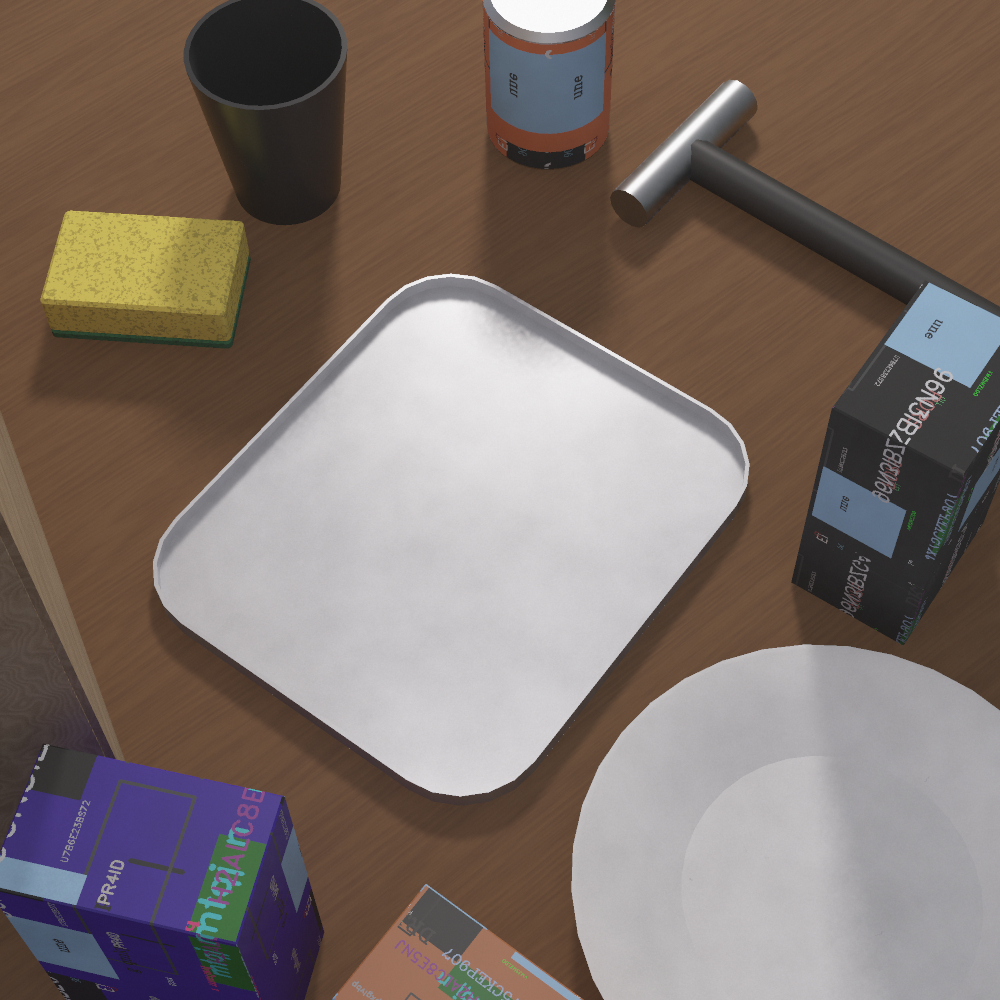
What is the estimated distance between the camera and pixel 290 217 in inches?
42.75

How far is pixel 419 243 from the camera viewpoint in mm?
1084

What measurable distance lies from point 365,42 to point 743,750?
0.528 m

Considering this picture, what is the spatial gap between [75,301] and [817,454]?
412 millimetres

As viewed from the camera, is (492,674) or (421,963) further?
(492,674)

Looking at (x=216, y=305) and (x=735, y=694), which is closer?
(x=735, y=694)

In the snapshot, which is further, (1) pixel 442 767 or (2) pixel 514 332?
(2) pixel 514 332

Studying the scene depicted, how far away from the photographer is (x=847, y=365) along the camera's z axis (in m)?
1.032

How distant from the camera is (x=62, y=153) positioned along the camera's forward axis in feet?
3.693

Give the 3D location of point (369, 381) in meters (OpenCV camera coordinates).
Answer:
(-0.072, -0.065, 1.028)

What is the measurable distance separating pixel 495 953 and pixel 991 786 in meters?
0.261

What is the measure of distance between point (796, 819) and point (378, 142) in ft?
1.600

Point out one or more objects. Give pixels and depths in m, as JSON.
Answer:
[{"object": "hammer", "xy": [767, 199], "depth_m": 1.066}, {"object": "tray", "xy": [452, 535], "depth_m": 0.975}]

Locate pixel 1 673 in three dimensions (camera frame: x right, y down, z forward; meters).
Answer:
(-0.191, 0.066, 0.715)

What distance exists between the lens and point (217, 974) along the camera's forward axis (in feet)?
2.425

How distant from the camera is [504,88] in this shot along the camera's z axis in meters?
1.063

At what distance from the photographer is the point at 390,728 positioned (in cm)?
91.7

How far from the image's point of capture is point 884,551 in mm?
886
